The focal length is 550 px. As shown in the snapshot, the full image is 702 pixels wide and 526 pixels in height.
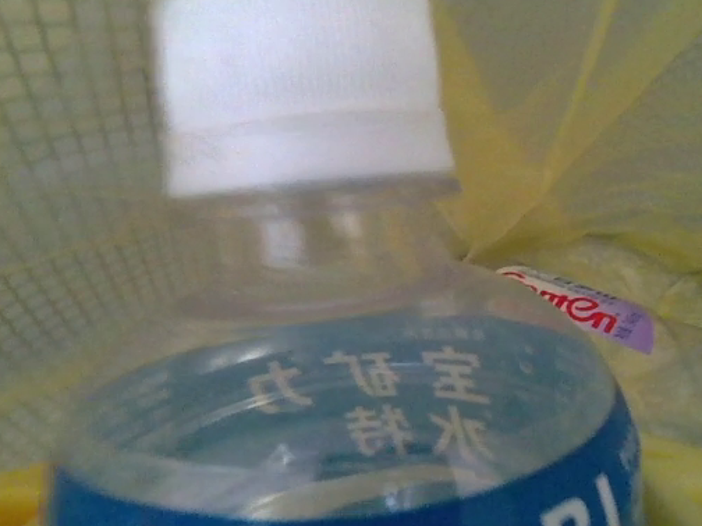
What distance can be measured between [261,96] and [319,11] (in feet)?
0.042

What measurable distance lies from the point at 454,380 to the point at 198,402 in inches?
1.17

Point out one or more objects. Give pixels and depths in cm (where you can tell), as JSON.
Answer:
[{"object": "clear bottle", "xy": [336, 455]}, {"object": "yellow liner", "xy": [698, 80], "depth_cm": 9.0}, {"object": "red-printed label", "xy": [573, 312]}]

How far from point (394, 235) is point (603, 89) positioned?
4.8 cm

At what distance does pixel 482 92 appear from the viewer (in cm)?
9.3

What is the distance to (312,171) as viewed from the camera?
0.071 metres

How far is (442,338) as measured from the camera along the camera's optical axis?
2.78 inches

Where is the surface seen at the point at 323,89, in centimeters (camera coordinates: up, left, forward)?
(2.2, 0.3, 7.0)

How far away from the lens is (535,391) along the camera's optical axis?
6.5 cm

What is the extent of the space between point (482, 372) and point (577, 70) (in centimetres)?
5.3

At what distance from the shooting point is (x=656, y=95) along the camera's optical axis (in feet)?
0.314

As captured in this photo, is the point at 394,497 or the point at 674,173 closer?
the point at 394,497

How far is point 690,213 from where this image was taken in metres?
0.167

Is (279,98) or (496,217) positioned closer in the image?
(279,98)

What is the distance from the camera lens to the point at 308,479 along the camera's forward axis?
53 millimetres

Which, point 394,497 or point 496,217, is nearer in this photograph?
point 394,497

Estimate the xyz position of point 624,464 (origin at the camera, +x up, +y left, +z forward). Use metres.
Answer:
(-0.023, -0.031, 0.062)

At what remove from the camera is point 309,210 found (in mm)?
75
